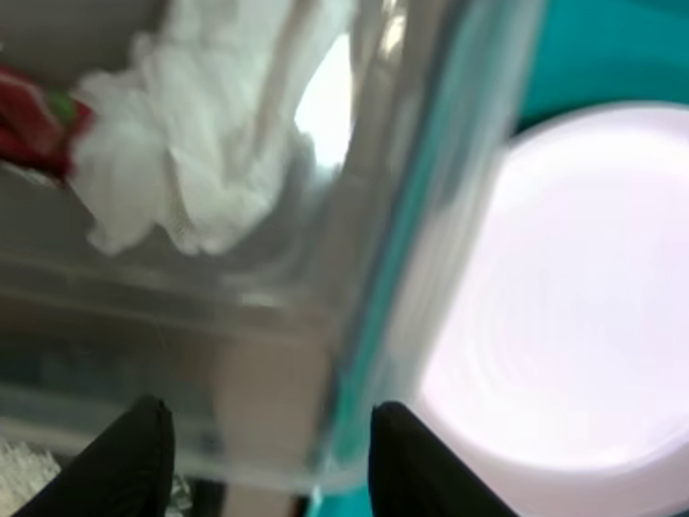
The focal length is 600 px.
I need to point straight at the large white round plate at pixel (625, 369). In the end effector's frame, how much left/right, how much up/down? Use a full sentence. To line the gripper up with the large white round plate at pixel (625, 369) in its own frame, it should move 15.9 centimeters right and 11.0 centimeters down.
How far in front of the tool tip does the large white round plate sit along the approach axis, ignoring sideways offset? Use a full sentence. Ignoring sideways offset, the large white round plate is ahead of the fingertips along the approach axis by 14.1 centimeters.
